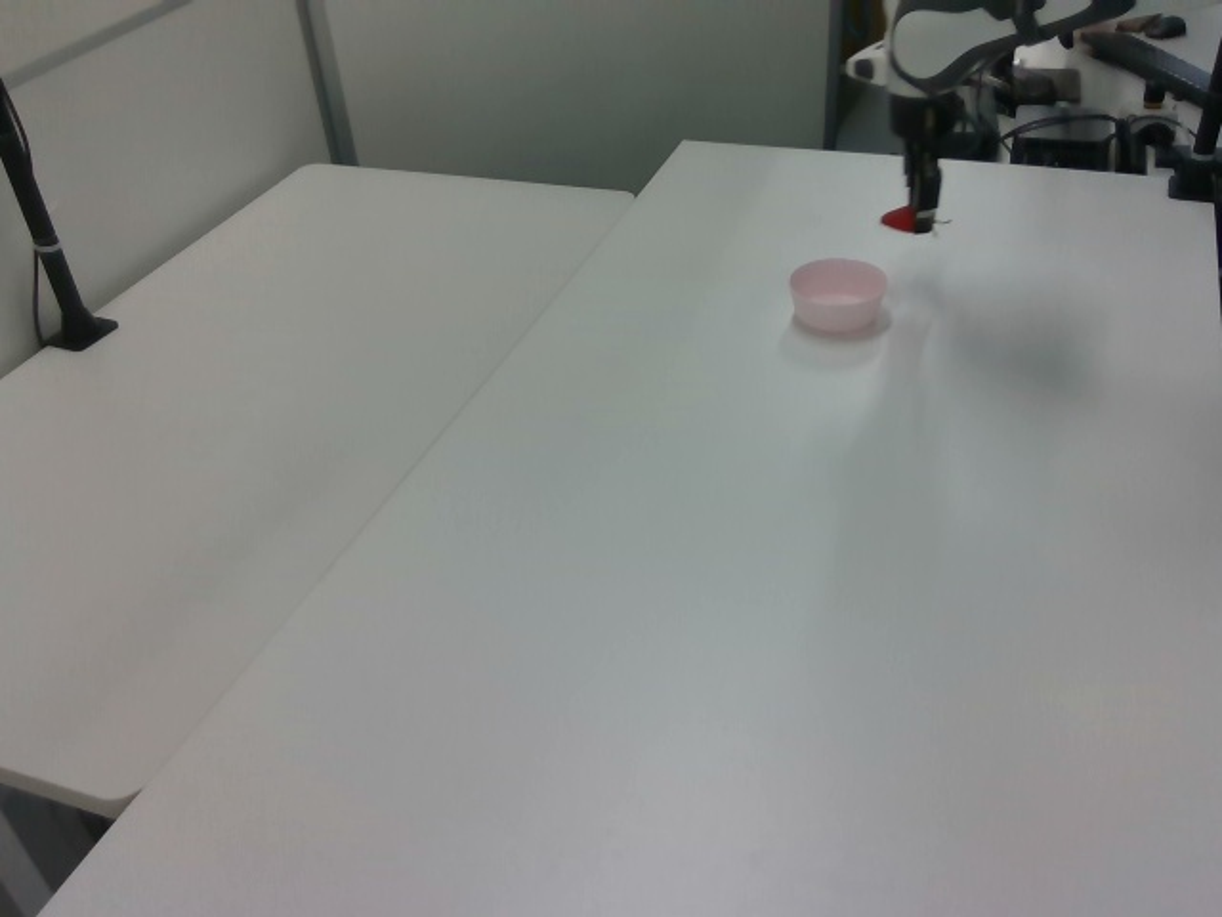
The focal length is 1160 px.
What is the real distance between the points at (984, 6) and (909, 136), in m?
0.252
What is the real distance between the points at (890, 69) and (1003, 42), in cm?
21.5
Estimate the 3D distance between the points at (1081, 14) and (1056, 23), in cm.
2.4
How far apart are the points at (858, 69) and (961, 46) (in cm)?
23.5
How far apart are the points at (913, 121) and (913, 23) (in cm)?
19.2
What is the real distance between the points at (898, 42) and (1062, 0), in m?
0.170
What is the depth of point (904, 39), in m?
1.150
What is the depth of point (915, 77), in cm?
116.8
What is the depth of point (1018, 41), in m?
1.082
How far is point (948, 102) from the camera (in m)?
1.309
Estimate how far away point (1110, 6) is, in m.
1.015
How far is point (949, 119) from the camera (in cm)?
132.6
